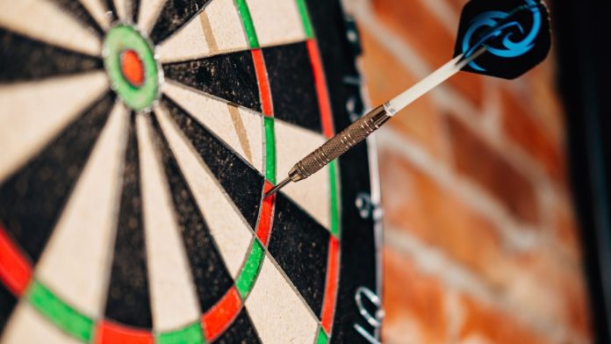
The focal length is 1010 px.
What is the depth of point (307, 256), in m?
0.408
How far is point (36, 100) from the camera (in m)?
0.307
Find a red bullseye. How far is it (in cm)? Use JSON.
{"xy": [132, 68], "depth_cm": 34.2}
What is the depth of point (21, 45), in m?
0.306
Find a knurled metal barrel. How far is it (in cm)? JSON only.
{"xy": [339, 144], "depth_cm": 36.4}
